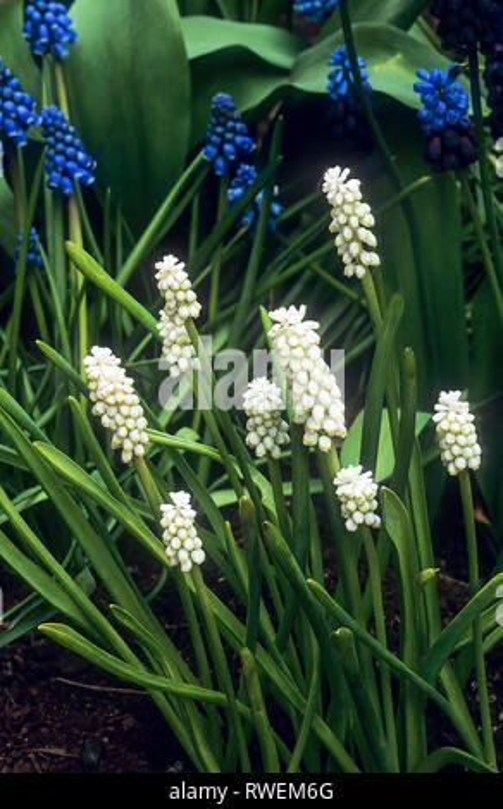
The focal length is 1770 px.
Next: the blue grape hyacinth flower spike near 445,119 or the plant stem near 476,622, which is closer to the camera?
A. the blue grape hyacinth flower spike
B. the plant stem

B.

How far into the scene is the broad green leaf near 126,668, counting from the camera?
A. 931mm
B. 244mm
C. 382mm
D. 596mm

D.

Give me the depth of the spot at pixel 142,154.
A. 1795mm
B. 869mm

B.

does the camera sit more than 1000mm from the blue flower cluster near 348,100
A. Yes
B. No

B.

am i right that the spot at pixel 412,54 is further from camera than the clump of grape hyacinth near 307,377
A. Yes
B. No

A.

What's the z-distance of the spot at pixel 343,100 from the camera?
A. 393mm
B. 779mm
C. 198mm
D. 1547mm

B.

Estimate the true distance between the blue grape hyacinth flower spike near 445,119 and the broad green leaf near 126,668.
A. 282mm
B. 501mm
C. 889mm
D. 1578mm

A.

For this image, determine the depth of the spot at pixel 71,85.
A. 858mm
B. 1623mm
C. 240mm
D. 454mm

A.

